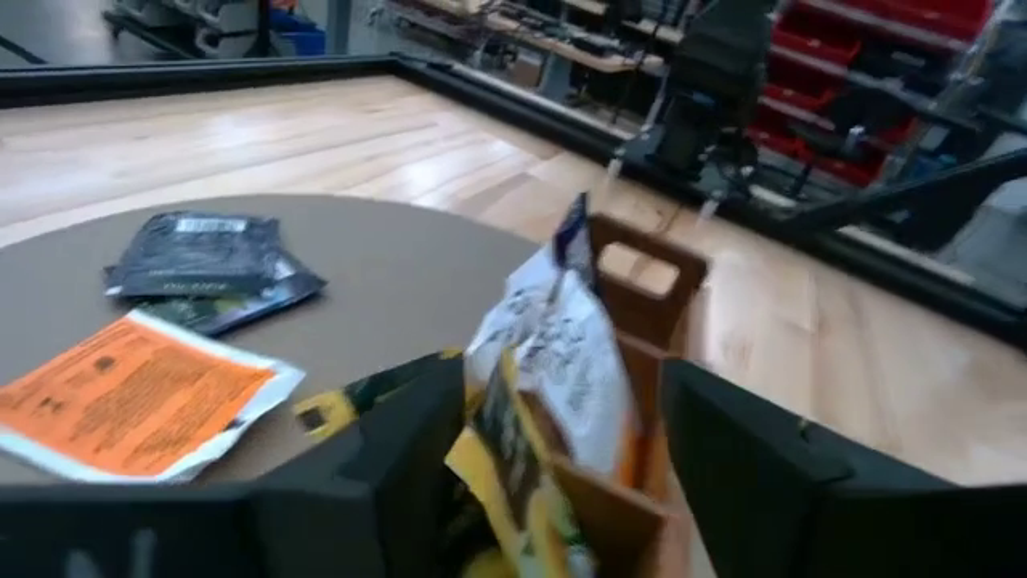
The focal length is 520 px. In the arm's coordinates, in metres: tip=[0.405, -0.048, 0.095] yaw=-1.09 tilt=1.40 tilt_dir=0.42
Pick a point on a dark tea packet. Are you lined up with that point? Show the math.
Dark tea packet: pixel (198, 254)
Going straight down, the gripper lands at: (520, 473)
Error right in the picture ≈ -0.145 m
Error up in the picture ≈ 0.141 m
Picture right, in the arm's axes = (cos(yaw), sin(yaw)) = (cos(-1.09), sin(-1.09)) = (0.462, -0.887)
Picture up, in the arm's axes = (-sin(yaw), cos(yaw)) = (0.887, 0.462)
Move = error right × picture right + error up × picture up = -0.145 × (0.462, -0.887) + 0.141 × (0.887, 0.462) = (0.058, 0.194) m
Goal = tip + move = (0.405, -0.048) + (0.058, 0.194) = (0.463, 0.146) m
Length of the move = √(0.058² + 0.194²) = 0.202 m
Lined up (within 0.02 m)? 0.202 ≥ 0.02, so no
